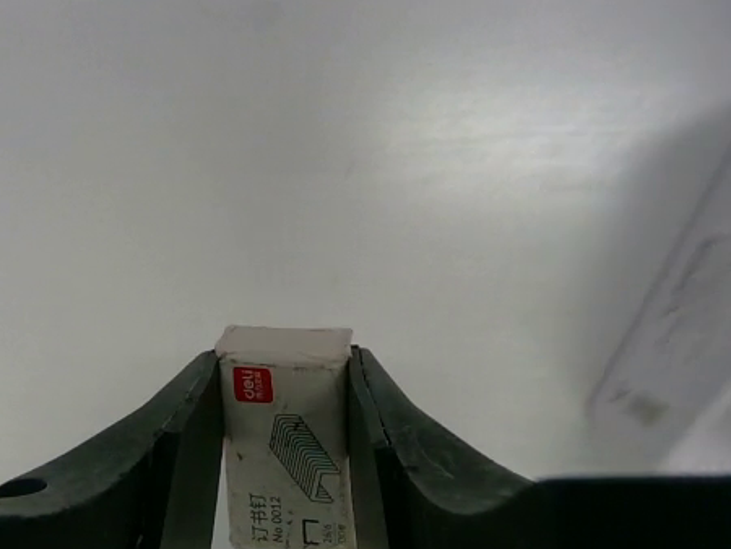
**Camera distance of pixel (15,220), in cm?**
~25.3 centimeters

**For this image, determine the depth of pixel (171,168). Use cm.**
~24.9 centimeters

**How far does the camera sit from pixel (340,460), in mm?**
~132 millimeters

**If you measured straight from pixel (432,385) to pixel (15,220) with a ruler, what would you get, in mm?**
~182 millimeters

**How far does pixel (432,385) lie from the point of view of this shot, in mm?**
~245 millimeters

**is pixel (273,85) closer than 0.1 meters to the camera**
No

